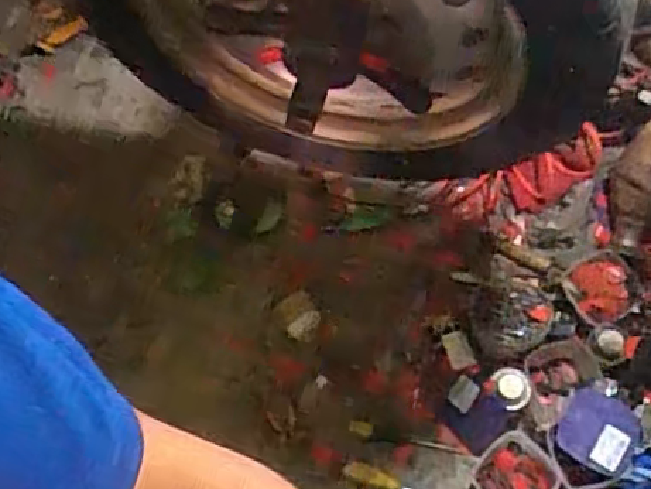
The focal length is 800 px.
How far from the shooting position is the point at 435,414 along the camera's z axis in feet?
4.406

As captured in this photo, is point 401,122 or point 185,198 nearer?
point 401,122

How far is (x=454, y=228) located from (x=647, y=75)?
1.621 ft

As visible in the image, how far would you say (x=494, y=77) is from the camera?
87.7 cm

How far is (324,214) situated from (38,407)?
1.215 meters

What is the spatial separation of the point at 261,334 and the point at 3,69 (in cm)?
74.4

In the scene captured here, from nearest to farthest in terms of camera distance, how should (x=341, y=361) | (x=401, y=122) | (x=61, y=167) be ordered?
(x=401, y=122) < (x=341, y=361) < (x=61, y=167)

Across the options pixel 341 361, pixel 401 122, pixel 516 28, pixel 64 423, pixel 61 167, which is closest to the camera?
pixel 64 423

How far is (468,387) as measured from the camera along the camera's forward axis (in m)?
1.321

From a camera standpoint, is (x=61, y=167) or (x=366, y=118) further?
(x=61, y=167)

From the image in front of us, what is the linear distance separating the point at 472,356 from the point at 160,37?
72.3 cm

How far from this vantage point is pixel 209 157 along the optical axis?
151.9 cm

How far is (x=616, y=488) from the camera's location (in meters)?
1.213

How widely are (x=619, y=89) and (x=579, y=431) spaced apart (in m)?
0.712

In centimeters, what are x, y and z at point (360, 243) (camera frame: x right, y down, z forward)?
(6.6, -0.1, 148.8)

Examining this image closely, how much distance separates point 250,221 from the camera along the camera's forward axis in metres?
1.511

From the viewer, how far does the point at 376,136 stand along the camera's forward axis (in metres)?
1.050

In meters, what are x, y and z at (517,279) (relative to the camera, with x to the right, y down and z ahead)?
(0.335, 0.060, 1.380)

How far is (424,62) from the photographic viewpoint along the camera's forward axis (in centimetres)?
88.5

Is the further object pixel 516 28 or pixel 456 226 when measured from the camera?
pixel 456 226

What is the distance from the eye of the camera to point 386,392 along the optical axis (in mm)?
1380

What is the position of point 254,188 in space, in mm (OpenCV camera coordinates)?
(-132, -105, 1508)

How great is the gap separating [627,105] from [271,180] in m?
0.745
